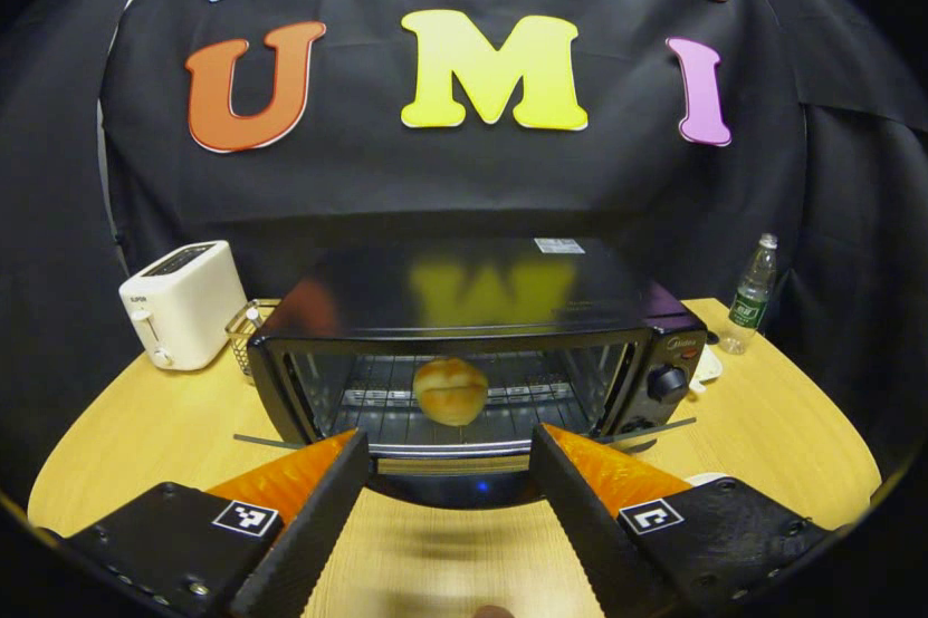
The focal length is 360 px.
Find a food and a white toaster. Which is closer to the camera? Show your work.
Food: pixel (450, 382), depth: about 29.5 cm
White toaster: pixel (182, 298), depth: about 37.5 cm
Compare the depths: 29.5 < 37.5
Answer: food
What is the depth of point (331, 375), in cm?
30.1
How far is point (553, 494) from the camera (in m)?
0.11
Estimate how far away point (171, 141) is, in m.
0.51
